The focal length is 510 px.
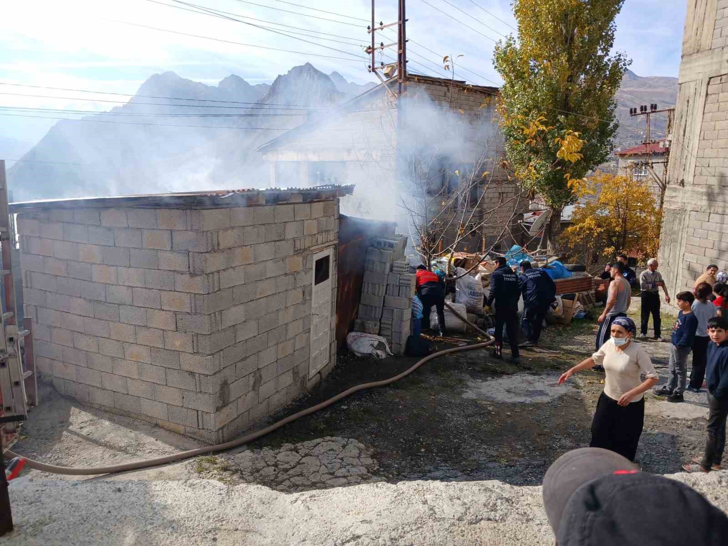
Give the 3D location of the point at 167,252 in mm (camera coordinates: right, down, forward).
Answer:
(-2024, -209, 5285)

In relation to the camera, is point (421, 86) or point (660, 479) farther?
point (421, 86)

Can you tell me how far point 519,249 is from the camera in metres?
13.9

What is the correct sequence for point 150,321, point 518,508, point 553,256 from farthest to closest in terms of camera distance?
point 553,256
point 150,321
point 518,508

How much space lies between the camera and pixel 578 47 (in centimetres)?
1633

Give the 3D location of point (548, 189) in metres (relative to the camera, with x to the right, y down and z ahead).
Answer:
(6.25, -2.83, 17.36)

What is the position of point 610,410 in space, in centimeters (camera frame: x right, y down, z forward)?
(216, 120, 449)

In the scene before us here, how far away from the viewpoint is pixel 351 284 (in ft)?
29.2

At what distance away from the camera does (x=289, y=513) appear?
3406 millimetres

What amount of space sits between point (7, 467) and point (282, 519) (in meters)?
1.84

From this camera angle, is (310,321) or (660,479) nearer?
(660,479)

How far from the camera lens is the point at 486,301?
11.1m

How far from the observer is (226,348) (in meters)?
5.59

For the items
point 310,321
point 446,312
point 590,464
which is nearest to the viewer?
point 590,464

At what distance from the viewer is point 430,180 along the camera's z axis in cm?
1562

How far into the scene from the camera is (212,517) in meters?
3.36

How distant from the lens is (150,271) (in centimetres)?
543

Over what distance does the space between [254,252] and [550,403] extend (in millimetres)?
4553

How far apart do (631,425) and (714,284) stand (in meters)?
5.33

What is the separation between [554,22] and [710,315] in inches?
510

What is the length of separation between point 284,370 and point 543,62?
48.4 feet

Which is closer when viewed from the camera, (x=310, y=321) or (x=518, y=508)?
(x=518, y=508)

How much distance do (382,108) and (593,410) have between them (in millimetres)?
12034
